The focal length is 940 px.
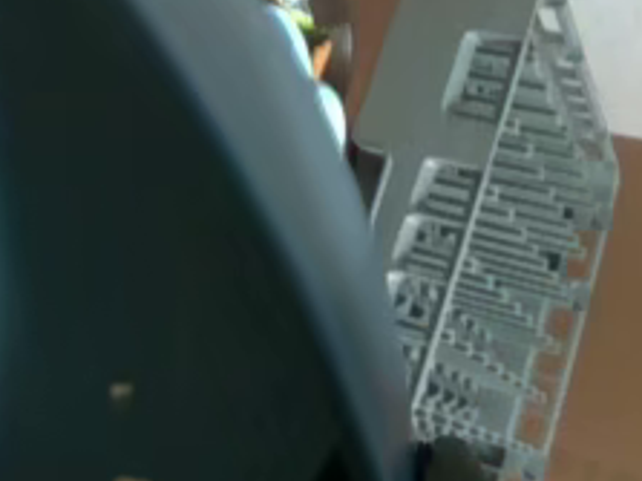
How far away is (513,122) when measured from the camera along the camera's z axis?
78.0 cm

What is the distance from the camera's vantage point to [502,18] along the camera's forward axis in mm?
629

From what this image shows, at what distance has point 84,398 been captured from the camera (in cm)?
13.2

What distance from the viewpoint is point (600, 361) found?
1141 millimetres

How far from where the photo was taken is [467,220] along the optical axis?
0.602 meters

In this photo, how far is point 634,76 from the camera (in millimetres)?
1026

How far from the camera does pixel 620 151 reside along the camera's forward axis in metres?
1.207
